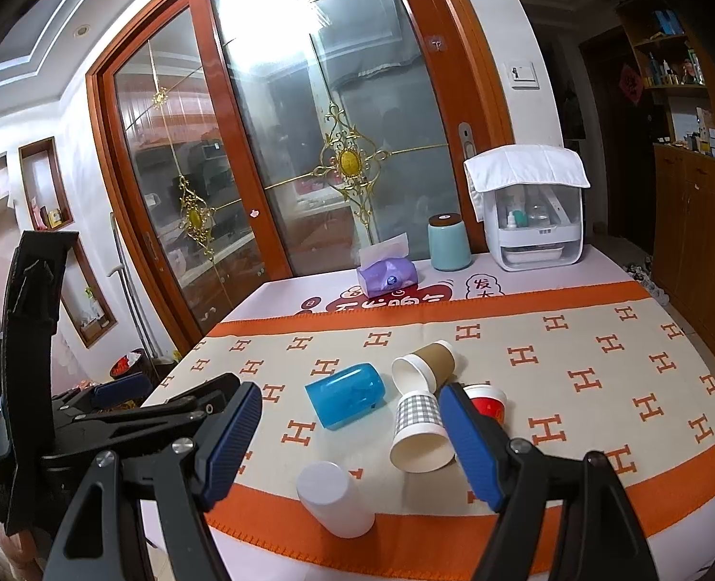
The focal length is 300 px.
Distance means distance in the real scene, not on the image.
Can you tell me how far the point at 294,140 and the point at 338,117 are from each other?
154 mm

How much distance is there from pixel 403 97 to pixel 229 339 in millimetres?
817

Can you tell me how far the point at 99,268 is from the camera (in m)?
1.199

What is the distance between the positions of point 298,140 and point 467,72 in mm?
539

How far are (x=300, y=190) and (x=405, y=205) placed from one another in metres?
0.330

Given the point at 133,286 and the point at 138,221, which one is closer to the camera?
the point at 138,221

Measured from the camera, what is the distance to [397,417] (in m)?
0.318

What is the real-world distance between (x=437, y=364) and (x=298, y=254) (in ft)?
2.372

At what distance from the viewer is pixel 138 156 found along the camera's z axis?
0.958 m

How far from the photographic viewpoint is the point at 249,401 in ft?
0.338

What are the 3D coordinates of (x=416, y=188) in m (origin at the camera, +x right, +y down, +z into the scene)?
(0.173, -0.299, 0.809)

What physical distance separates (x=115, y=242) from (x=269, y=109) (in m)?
1.046

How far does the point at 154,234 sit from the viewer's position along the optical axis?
1.127 meters

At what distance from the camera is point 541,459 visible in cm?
6.4

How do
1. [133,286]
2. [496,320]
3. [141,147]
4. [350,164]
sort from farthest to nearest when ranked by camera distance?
[133,286], [141,147], [350,164], [496,320]

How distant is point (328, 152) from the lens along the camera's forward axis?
80.6 centimetres

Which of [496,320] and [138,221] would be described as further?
[138,221]

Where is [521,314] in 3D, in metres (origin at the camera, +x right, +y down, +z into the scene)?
(0.312, 0.042, 0.495)

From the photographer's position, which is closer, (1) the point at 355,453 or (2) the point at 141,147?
(1) the point at 355,453

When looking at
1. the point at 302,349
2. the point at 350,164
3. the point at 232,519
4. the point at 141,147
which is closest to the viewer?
the point at 232,519

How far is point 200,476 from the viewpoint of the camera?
6.2cm

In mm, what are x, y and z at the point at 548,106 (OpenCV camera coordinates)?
(526, -517, 562)

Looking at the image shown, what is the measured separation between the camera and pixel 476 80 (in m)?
0.586
